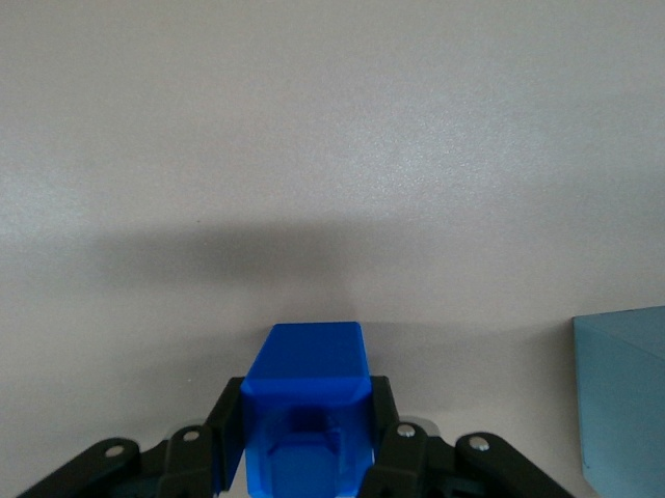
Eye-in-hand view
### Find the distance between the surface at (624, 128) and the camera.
19.6 cm.

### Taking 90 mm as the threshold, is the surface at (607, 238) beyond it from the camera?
Yep.

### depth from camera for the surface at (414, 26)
19.1 cm.

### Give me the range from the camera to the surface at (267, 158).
19.8 cm.

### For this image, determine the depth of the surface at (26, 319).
20.7 cm.

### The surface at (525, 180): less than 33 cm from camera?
Yep.

